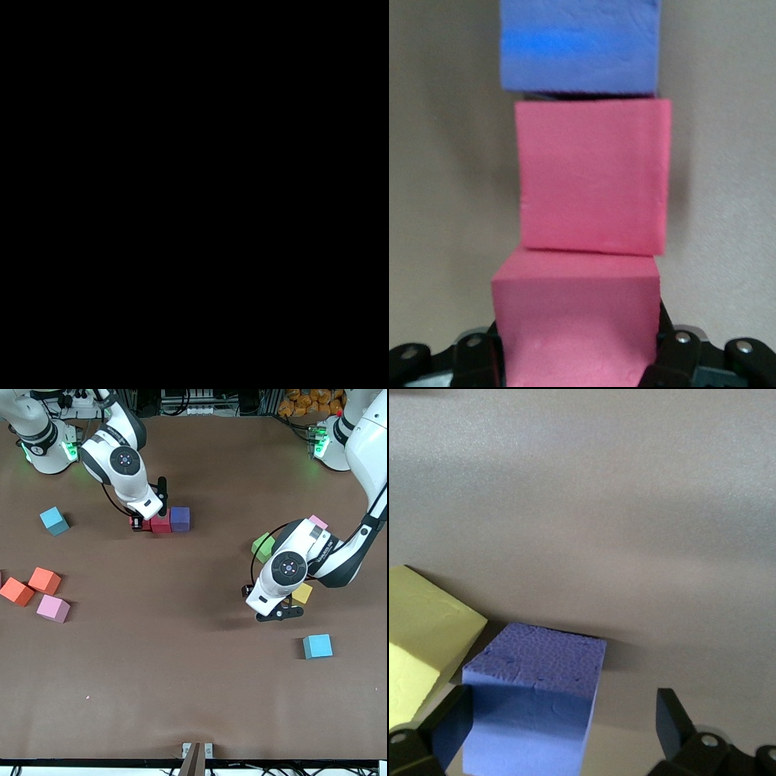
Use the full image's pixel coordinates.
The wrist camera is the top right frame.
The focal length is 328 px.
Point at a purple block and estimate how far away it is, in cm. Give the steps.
Pixel: (582, 32)
Edge pixels: (499, 40), (659, 40)
Size in the image = 659 - 499 = 160 px
Real size ~ 5.3 cm
Depth = focal length * real size / size in the image = 328 * 5.3 / 160 = 10.9 cm
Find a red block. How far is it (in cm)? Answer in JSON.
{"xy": [576, 315], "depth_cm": 11.6}
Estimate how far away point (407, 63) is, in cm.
18.5
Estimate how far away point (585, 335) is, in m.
0.117
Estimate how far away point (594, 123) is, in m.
0.113
